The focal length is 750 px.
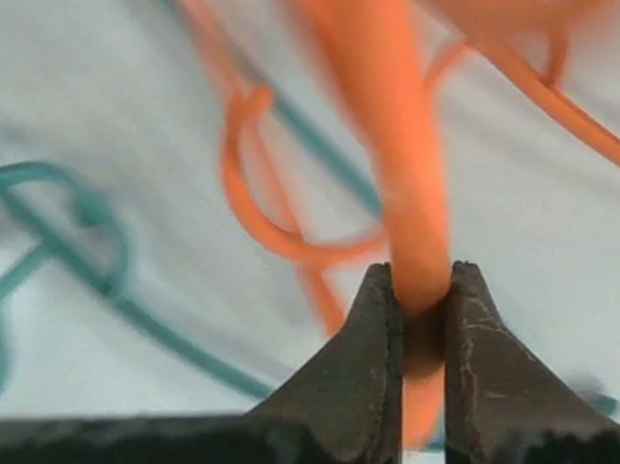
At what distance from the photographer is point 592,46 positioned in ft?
0.84

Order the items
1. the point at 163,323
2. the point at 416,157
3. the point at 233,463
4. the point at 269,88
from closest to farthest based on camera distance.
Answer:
the point at 233,463 < the point at 416,157 < the point at 269,88 < the point at 163,323

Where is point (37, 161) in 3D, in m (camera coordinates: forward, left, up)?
(0.300, 0.100, 0.027)

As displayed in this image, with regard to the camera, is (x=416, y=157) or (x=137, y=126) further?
(x=137, y=126)

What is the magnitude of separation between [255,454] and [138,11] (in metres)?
0.27

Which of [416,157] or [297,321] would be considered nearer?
[416,157]

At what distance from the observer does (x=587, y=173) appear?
266mm

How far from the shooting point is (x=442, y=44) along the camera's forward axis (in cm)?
26.4

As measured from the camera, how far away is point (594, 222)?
27.0 cm

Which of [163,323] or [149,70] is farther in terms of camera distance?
[163,323]

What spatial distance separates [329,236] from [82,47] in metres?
0.11

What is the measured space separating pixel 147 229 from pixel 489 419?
240 millimetres

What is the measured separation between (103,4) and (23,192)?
78 millimetres

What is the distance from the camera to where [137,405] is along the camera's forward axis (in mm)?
318

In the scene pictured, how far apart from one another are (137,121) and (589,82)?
0.17 meters

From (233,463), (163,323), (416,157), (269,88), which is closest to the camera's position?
(233,463)

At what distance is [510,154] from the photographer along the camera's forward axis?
26.9 centimetres

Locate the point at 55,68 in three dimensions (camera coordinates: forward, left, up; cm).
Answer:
(29.0, 9.2, 6.0)

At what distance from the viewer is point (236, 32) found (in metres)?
0.28

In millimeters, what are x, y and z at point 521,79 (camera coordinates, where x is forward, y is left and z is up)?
(262, -77, 55)

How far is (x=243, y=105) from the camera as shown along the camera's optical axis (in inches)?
11.10

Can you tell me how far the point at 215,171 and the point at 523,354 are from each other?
20.8 cm

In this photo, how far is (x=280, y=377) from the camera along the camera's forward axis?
1.002 ft
